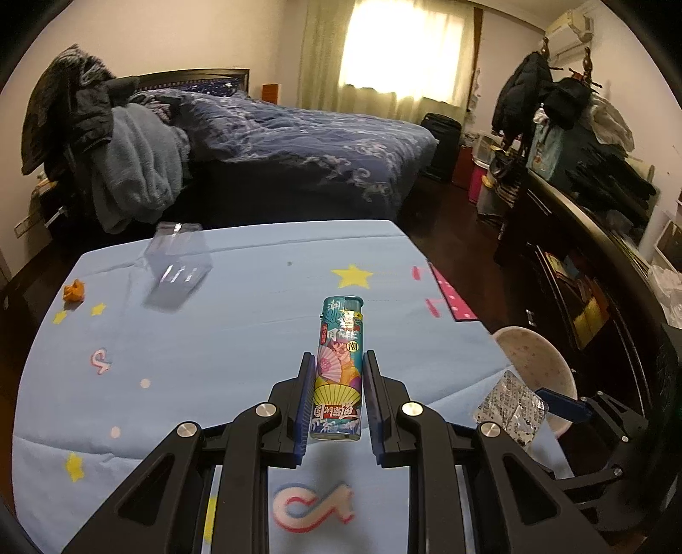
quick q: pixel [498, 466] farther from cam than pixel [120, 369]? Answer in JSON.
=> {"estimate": false}
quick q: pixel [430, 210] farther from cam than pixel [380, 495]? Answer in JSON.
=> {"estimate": true}
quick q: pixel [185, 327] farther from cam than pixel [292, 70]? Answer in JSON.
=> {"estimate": false}
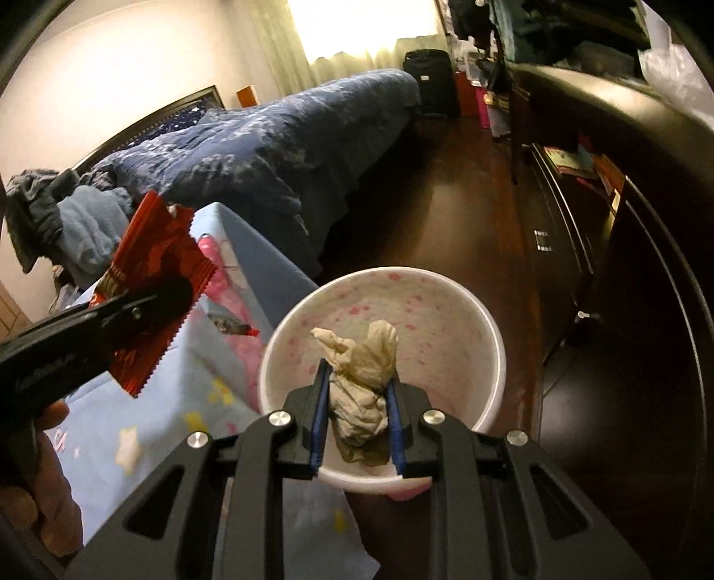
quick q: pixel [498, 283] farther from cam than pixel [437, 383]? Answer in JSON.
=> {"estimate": true}
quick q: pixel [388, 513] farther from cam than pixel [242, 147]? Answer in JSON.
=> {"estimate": false}
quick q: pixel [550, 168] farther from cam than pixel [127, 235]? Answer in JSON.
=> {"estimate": true}
